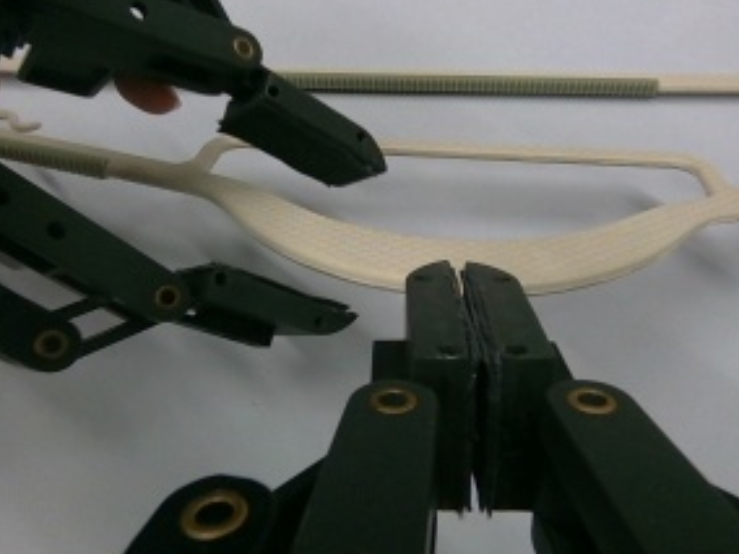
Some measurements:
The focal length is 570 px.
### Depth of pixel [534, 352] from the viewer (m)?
Around 0.069m

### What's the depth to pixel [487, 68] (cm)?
Around 21.7cm

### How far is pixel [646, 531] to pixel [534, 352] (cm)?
Around 2.6cm

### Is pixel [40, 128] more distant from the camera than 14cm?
Yes

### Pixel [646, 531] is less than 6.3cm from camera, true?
Yes

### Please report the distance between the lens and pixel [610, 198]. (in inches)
Around 7.2in

